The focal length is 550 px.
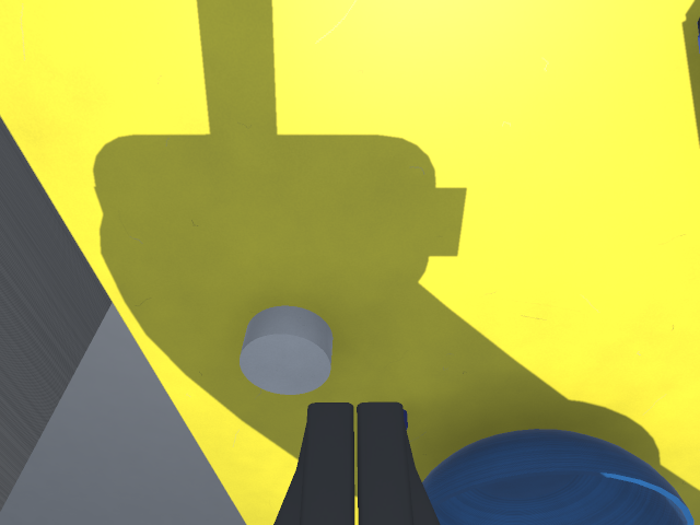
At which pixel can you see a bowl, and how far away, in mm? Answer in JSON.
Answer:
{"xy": [550, 490], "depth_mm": 333}

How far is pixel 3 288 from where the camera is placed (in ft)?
2.04

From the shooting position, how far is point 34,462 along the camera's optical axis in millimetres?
1596

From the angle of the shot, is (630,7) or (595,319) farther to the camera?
(595,319)

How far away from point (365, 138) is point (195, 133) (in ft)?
0.20

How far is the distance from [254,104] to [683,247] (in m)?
0.18

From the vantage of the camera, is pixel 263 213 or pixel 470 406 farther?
pixel 470 406

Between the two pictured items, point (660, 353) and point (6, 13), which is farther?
point (660, 353)

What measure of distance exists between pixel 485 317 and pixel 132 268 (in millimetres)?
157

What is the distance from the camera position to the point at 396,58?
18.0 cm

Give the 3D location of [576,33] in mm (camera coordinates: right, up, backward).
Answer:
(71, 72, -173)

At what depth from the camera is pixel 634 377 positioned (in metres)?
0.27

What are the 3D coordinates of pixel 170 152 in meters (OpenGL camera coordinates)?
(-0.066, 0.040, -0.203)

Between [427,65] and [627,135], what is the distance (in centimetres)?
7.6

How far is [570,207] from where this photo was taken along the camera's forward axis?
0.698 ft

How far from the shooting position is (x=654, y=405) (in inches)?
11.26

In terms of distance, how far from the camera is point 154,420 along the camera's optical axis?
57.19 inches

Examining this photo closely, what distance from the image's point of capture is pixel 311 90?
7.36 inches

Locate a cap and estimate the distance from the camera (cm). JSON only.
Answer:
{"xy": [287, 350], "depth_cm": 24.2}
